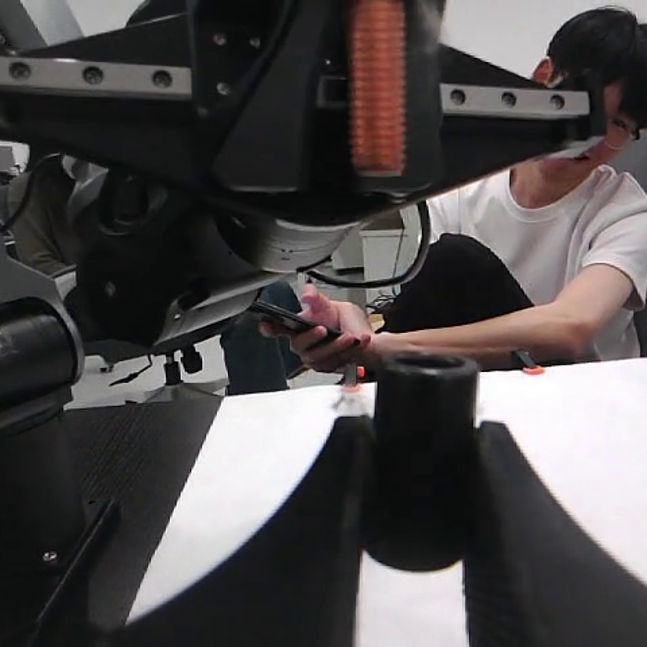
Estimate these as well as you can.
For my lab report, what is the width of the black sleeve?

Approximately 15 millimetres

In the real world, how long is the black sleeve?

Approximately 33 millimetres

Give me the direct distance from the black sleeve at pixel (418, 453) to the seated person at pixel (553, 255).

Approximately 881 millimetres

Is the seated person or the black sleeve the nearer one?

The black sleeve

